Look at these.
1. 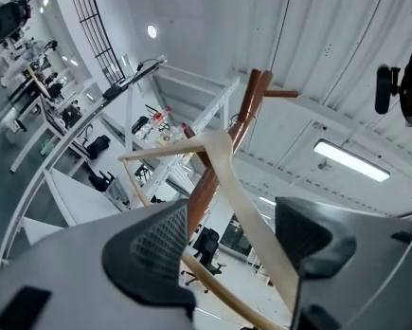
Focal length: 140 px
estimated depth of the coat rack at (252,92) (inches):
8.4
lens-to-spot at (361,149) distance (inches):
46.4
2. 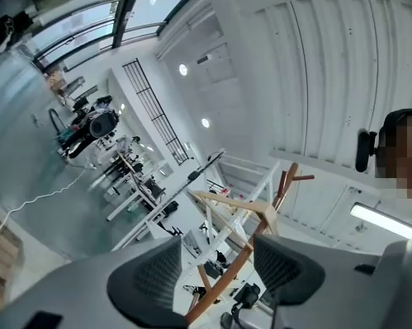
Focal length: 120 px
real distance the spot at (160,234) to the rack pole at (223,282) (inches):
29.8
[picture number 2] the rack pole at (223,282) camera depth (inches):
10.2
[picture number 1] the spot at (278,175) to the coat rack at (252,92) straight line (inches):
125.0
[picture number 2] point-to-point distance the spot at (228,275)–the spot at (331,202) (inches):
94.5
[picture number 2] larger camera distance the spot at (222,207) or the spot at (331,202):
spot at (331,202)
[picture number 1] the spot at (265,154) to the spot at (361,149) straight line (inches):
71.8
